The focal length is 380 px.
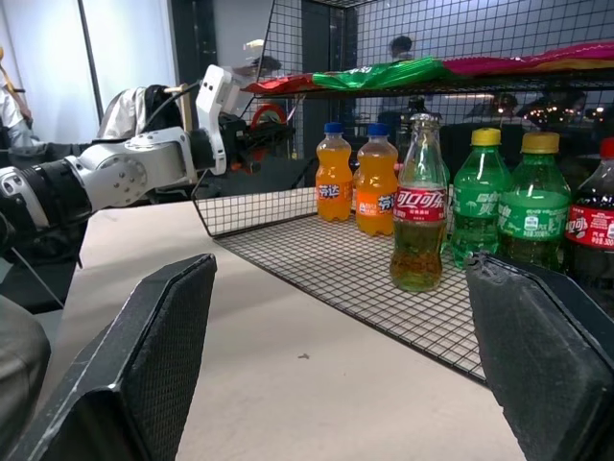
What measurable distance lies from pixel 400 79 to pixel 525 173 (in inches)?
5.84

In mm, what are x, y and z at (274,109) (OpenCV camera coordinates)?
(-39, -157, 497)

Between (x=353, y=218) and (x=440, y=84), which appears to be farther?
(x=353, y=218)

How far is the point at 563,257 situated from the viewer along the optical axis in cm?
35.5

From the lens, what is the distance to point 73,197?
342mm

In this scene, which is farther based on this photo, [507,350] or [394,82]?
[394,82]

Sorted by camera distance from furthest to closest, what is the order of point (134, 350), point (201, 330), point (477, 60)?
point (477, 60) > point (201, 330) > point (134, 350)

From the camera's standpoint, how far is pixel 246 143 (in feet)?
1.50

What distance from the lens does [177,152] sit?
0.41m

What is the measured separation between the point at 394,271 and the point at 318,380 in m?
0.17

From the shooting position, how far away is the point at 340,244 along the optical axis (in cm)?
53.7

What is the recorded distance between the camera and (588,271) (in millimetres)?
336

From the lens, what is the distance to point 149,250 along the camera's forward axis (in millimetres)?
534

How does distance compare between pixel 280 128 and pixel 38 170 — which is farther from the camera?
pixel 280 128

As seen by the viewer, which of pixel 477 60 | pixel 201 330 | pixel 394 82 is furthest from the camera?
pixel 394 82

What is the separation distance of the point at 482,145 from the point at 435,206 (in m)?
0.10

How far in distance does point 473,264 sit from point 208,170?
0.40m

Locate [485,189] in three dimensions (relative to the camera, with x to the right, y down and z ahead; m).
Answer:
(0.192, -0.042, 0.401)

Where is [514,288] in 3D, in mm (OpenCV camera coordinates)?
(42, 12, 76)

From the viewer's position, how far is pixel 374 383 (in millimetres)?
269

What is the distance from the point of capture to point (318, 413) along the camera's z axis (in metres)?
0.24

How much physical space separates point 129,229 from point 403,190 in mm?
469

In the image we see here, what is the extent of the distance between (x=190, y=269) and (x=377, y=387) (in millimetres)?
219
